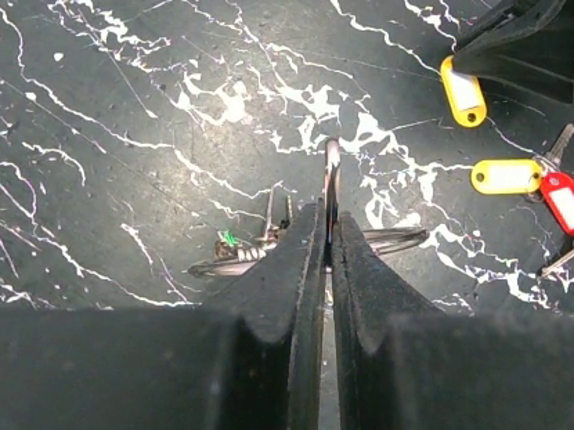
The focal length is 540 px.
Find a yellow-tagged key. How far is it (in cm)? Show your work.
Location: (466, 98)
Endpoints: (450, 55), (475, 126)
Span in pixels = sqrt((475 - 450)**2 + (126 - 55)**2) = 75 px
Real span ~ 4.8 cm
Distance from the camera = focal length * real span / span in pixels = 540 * 4.8 / 75 = 34.6 cm
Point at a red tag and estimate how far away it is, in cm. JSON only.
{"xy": [565, 198], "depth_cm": 34.6}
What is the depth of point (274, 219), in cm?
31.9
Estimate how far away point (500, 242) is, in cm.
34.7
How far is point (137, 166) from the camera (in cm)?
30.7
